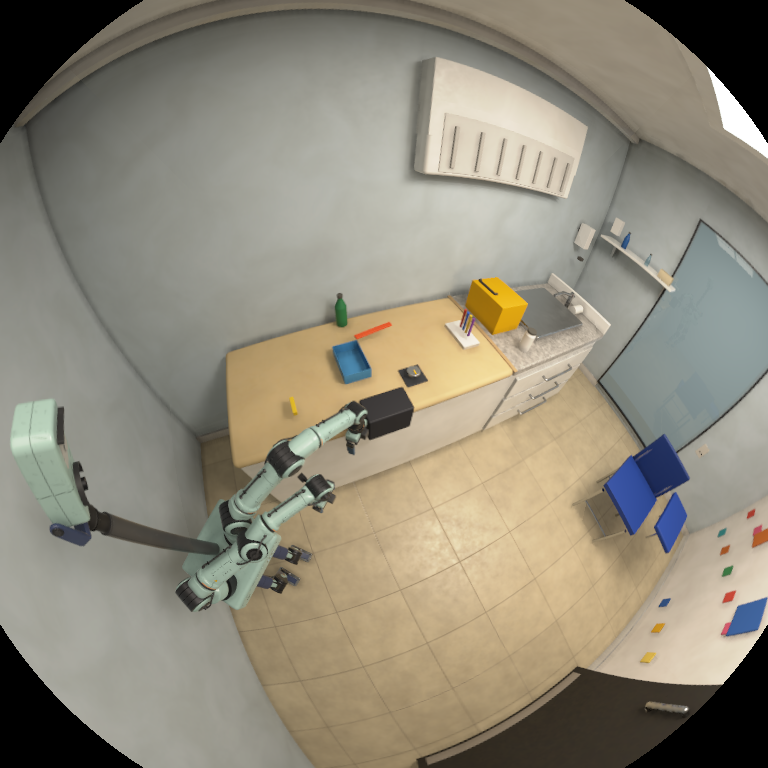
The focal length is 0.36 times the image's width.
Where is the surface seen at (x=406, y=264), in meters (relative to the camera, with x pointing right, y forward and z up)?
(0.137, 1.554, 0.729)

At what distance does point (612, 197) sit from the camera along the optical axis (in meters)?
1.55

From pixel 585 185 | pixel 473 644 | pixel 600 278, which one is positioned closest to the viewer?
pixel 473 644

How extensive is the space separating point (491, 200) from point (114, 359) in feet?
8.04

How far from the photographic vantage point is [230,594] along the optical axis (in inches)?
26.75

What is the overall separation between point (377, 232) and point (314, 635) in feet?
8.15

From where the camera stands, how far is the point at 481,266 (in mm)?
1784

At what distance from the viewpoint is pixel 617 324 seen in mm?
2088

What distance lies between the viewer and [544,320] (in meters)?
1.73

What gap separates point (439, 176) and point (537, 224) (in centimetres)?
100.5

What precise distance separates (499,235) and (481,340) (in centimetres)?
80.2

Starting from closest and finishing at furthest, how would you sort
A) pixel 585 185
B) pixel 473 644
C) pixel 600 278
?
pixel 473 644 → pixel 585 185 → pixel 600 278

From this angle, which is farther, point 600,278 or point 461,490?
point 600,278

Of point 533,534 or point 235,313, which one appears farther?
point 533,534

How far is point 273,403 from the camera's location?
125.8 centimetres

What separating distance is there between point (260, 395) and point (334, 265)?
0.79 meters

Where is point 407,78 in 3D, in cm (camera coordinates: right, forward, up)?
(10.5, 66.1, 136.8)

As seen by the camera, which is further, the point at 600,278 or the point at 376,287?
the point at 600,278

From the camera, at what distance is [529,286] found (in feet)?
6.89

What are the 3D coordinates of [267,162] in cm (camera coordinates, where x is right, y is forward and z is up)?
(-49.5, 81.6, 94.2)

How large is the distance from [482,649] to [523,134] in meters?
3.18

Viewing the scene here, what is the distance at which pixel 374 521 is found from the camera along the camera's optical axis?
173.5 centimetres

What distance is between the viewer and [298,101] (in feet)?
2.10
